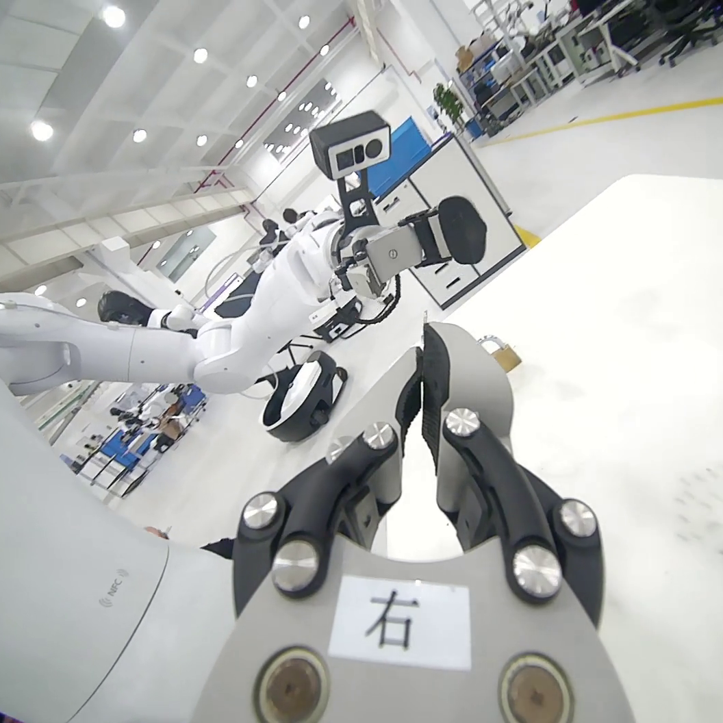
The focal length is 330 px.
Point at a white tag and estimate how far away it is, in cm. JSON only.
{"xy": [415, 624], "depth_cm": 5.3}
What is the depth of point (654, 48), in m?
3.685
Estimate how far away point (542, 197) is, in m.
2.896
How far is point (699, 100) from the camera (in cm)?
211.4
